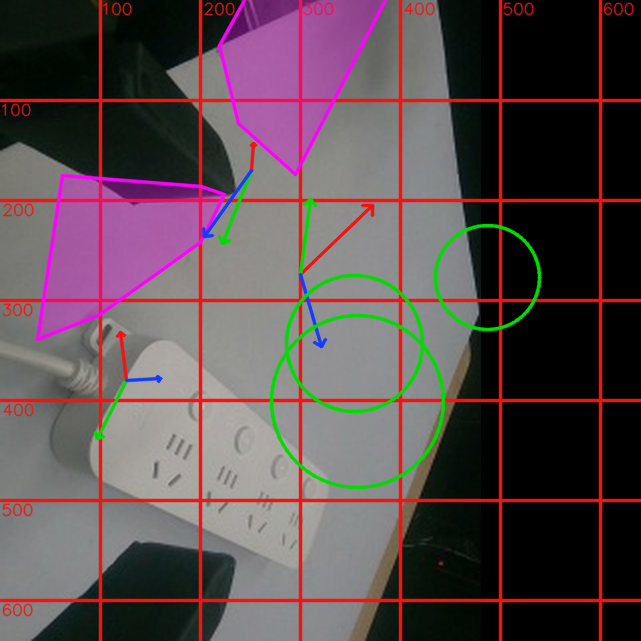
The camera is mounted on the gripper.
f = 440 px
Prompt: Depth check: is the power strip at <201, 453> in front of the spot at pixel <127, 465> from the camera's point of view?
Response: No.

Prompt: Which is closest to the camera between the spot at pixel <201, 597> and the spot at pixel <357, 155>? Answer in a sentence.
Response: In this photo, of the spot at pixel <201, 597> and the spot at pixel <357, 155>, the one closer to the camera is the spot at pixel <201, 597>.

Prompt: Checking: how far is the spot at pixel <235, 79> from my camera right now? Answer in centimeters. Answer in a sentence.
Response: In this image, the depth of the spot at pixel <235, 79> is roughly 26.7 cm.

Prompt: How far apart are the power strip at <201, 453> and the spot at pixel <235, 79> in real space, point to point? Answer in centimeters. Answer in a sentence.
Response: The power strip at <201, 453> and the spot at pixel <235, 79> sit about 22.0 cm from each other.

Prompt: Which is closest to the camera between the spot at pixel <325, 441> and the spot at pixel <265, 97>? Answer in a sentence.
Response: Looking at the spot at pixel <325, 441> and the spot at pixel <265, 97>, what sits nearer the lens is the spot at pixel <265, 97>.

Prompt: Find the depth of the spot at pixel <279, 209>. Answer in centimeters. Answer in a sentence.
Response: The spot at pixel <279, 209> has a depth from the camera of 30.8 cm.

